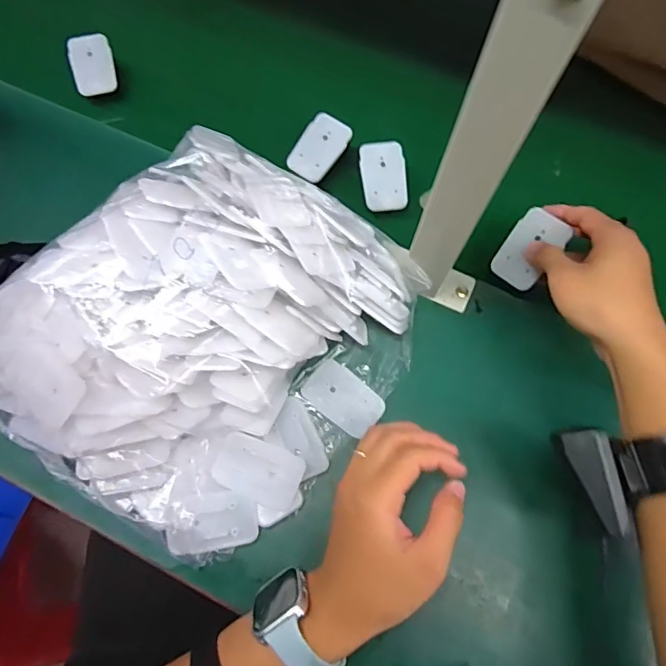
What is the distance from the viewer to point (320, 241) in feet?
1.325

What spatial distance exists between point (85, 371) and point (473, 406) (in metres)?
0.318

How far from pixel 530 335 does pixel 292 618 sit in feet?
0.981

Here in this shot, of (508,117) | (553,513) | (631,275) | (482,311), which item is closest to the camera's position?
(508,117)

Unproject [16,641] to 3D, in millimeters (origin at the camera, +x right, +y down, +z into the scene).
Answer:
(-384, 371, 617)

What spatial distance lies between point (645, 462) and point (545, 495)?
101mm

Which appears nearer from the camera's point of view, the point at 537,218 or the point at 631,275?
the point at 631,275

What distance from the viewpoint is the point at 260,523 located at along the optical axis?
0.400 meters

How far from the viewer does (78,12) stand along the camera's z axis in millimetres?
1465

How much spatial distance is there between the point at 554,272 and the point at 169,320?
30.1 centimetres

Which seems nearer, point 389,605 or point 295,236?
point 389,605

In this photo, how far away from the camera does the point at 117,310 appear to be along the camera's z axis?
35.8cm

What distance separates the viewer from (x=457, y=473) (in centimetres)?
35.8

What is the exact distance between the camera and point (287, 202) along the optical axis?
0.401 metres

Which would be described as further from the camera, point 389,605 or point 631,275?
point 631,275

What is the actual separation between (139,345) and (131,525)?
142mm

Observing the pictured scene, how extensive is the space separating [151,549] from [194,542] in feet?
0.116

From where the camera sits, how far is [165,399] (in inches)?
15.10

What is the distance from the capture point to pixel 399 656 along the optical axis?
389 millimetres

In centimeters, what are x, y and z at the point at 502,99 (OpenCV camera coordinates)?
(9.0, -12.5, 26.1)

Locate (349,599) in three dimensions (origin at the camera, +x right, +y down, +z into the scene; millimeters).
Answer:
(10, 172, 335)

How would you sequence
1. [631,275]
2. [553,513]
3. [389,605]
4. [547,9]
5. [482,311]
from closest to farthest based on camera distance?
[547,9] → [389,605] → [631,275] → [553,513] → [482,311]

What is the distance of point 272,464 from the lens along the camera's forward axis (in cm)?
41.1
